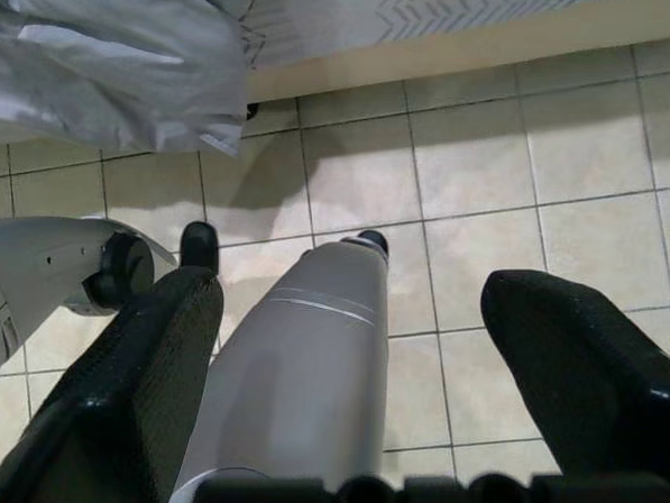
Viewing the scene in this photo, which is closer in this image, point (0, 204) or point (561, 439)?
point (561, 439)

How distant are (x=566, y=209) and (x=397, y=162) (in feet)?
0.871

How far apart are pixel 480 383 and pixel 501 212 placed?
26.4 cm

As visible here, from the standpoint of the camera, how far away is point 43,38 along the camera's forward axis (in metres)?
0.346

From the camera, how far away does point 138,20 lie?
0.339 m

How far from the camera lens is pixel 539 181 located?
0.696 meters

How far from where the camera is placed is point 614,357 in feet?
0.213

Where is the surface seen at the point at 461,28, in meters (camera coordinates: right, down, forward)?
(0.143, -0.251, 0.513)

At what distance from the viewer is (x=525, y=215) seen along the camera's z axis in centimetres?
69.9

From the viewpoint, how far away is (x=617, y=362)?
64mm

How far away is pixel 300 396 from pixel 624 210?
710mm

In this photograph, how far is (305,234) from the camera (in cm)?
71.3

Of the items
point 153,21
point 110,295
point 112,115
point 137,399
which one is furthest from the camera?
point 112,115

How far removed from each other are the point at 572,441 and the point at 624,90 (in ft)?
2.582

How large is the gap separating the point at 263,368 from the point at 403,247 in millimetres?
561

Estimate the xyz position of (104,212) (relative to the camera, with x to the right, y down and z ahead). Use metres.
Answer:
(-0.374, -0.063, 0.730)

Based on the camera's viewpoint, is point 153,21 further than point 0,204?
No

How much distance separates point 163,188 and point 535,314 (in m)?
0.726

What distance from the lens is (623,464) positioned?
0.063 m

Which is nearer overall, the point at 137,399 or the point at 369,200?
the point at 137,399

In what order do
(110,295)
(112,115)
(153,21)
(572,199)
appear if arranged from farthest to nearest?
(572,199)
(112,115)
(110,295)
(153,21)

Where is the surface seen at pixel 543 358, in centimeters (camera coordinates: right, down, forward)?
(3.7, 1.9, 8.1)

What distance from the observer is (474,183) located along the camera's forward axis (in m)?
0.701
